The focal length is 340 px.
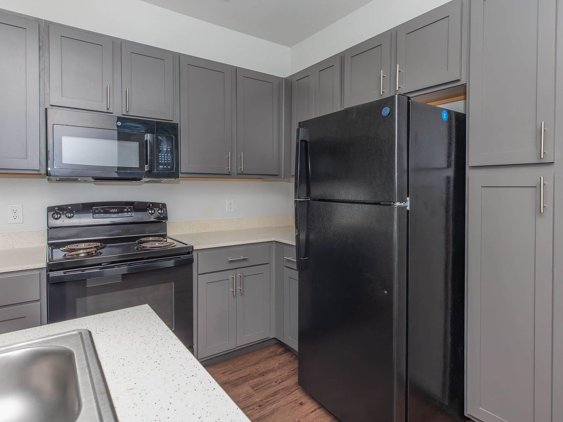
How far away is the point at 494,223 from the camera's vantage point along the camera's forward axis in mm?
1589

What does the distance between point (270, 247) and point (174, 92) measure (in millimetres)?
1315

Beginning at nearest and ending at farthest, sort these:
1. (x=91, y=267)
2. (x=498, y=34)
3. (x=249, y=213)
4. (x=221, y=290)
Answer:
(x=498, y=34), (x=91, y=267), (x=221, y=290), (x=249, y=213)

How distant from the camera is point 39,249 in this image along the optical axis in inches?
84.3

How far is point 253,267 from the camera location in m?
2.53

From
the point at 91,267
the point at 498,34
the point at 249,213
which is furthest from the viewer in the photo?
the point at 249,213

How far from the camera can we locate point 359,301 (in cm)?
165

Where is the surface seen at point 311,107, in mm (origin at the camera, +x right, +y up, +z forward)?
(234, 816, 2652)

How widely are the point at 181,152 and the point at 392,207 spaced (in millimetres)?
1548

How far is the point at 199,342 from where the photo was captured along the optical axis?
2.32 meters

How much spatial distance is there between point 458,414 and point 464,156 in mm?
1335

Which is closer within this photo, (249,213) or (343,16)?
(343,16)

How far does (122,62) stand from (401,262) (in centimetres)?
206

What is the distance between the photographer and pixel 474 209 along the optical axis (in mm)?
1660

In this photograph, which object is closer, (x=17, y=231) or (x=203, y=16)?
(x=17, y=231)

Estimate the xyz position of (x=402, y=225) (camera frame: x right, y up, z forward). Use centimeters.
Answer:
(53, -6, 148)

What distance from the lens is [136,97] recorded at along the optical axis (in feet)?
7.27

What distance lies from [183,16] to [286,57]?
1021 millimetres

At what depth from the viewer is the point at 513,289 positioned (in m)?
1.53

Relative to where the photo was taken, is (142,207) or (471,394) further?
(142,207)

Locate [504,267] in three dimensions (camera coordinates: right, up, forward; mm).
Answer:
(1026, -259, 1562)

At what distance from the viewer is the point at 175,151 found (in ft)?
7.60

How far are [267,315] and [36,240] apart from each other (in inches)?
64.7
